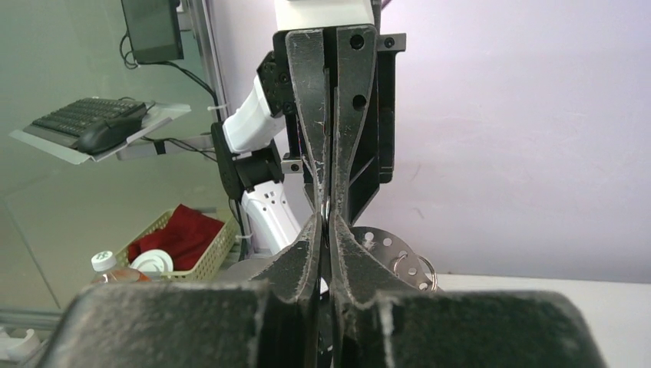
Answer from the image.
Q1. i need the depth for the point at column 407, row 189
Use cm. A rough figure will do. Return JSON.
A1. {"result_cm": 72}

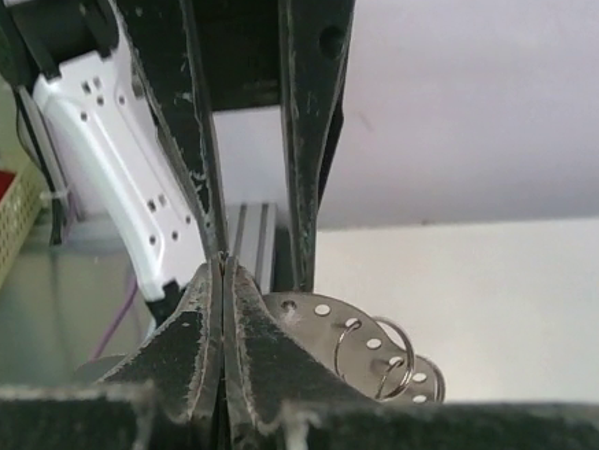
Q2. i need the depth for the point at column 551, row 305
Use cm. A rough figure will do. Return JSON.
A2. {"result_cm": 63}

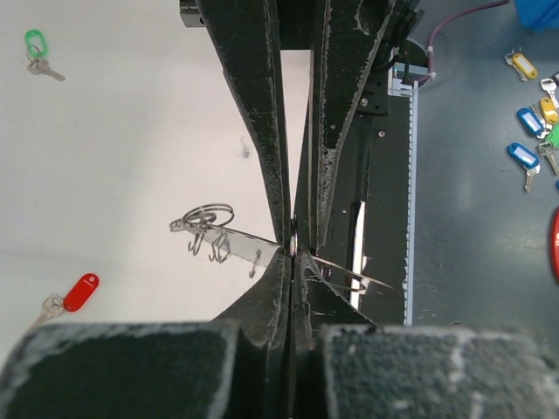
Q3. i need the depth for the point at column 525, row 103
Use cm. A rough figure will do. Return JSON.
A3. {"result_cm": 56}

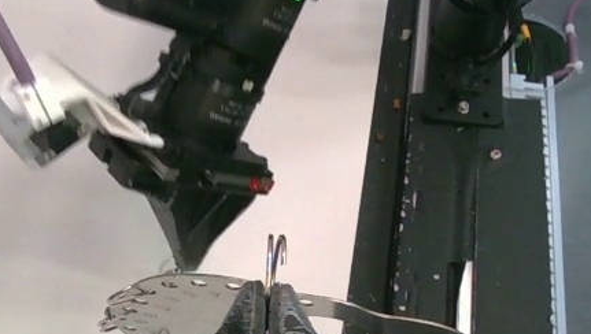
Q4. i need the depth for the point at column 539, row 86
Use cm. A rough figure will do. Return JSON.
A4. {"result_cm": 57}

